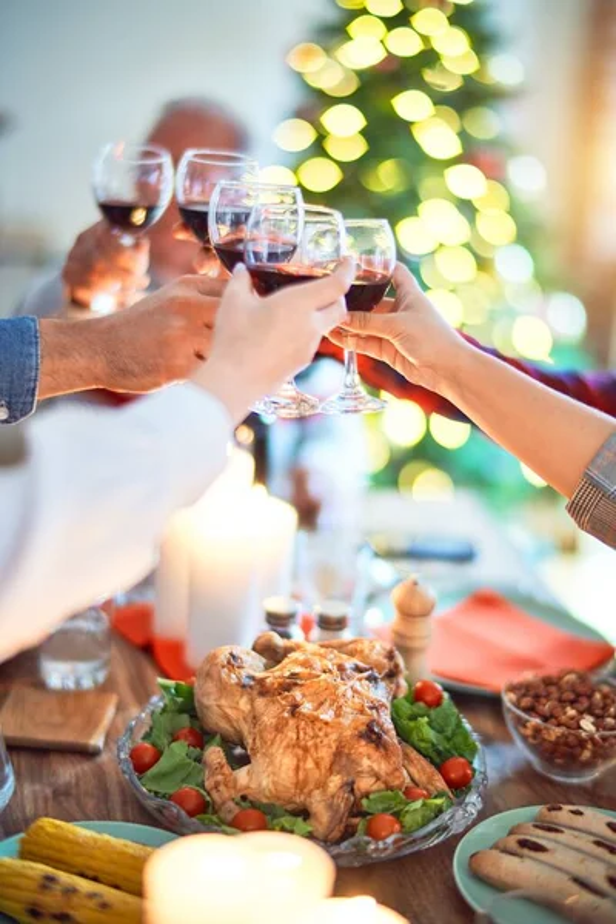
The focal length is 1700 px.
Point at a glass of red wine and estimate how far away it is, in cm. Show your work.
Position in the image: (234, 233)
Edge pixels: (237, 180), (274, 408)
Apparent size = sqrt((274 - 237)^2 + (408 - 180)^2) = 231 px
Actual size ≈ 21.8 cm
Depth = focal length * actual size / apparent size = 1700 * 21.8 / 231 = 160.4 cm
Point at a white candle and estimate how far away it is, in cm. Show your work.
Position in the image: (236, 878)
Edge pixels: (143, 887), (334, 872)
Apparent size = sqrt((334 - 143)^2 + (887 - 872)^2) = 192 px
Actual size ≈ 13.9 cm
Depth = focal length * actual size / apparent size = 1700 * 13.9 / 192 = 123.1 cm
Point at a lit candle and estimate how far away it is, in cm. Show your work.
Position in the image: (350, 912)
Edge pixels: (302, 912), (408, 921)
Apparent size = sqrt((408 - 302)^2 + (921 - 912)^2) = 106 px
Actual size ≈ 7.8 cm
Depth = focal length * actual size / apparent size = 1700 * 7.8 / 106 = 125.1 cm
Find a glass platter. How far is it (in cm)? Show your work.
Position in the image: (339, 850)
Edge pixels: (123, 773), (465, 829)
Apparent size = sqrt((465 - 123)^2 + (829 - 773)^2) = 347 px
Actual size ≈ 30.4 cm
Depth = focal length * actual size / apparent size = 1700 * 30.4 / 347 = 148.9 cm
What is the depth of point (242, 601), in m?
1.906
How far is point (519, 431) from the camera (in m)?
1.697
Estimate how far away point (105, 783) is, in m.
1.625
